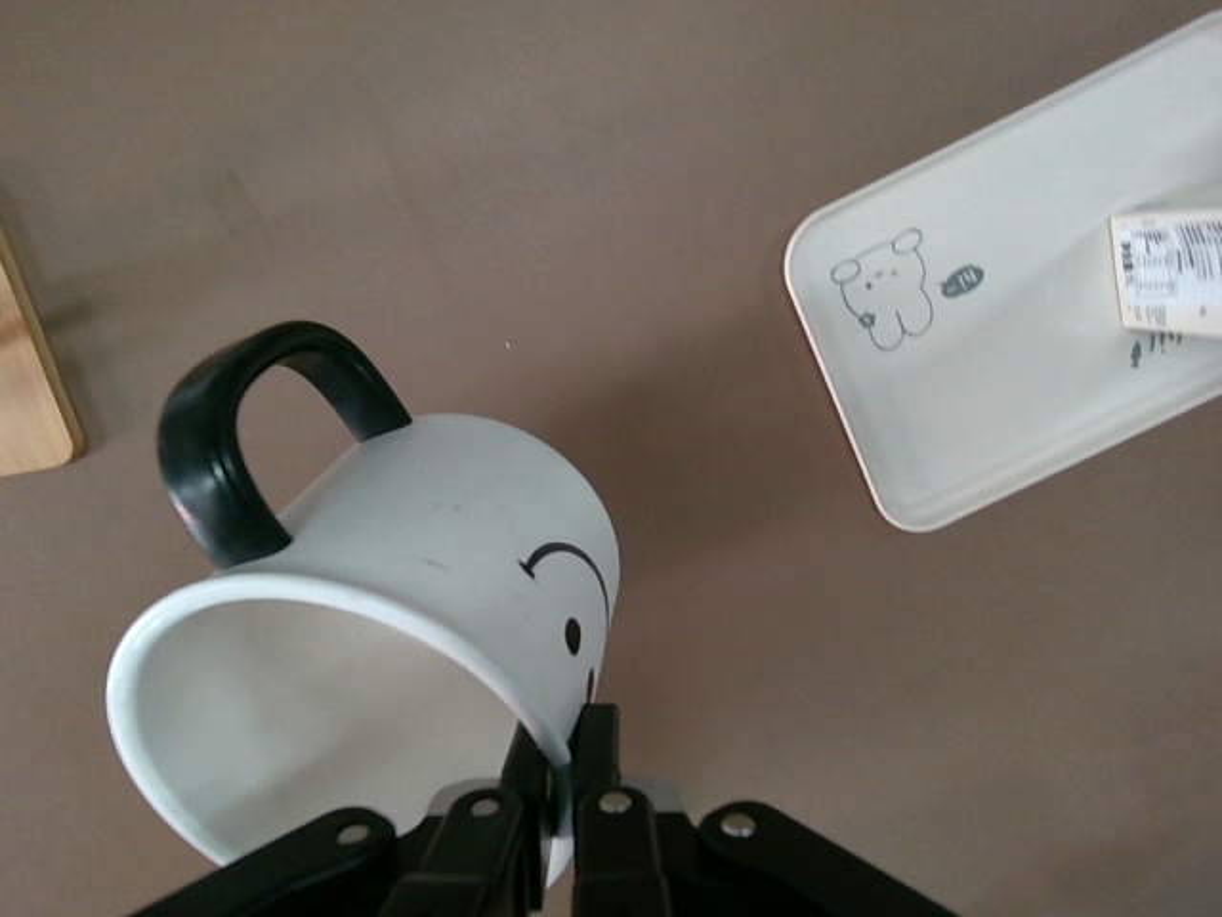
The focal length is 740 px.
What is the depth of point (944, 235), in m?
0.448
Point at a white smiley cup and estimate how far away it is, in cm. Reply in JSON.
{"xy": [367, 648], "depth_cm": 21.2}
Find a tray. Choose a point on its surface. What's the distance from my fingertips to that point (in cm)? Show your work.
Where the fingertips would meet: pixel (570, 746), depth: about 16.4 cm
Tray: pixel (951, 287), depth: about 45.7 cm
Forward = object depth - fingertip depth = 45.7 - 16.4 = 29.3 cm
Right of the fingertips: about 21.8 cm
Down from the fingertips: about -17.4 cm
Total distance = sqrt(forward^2 + right^2 + down^2) = sqrt(29.3^2 + 21.8^2 + (-17.4)^2) = 40.5 cm
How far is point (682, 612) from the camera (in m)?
0.503
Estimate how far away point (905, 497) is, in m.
0.489
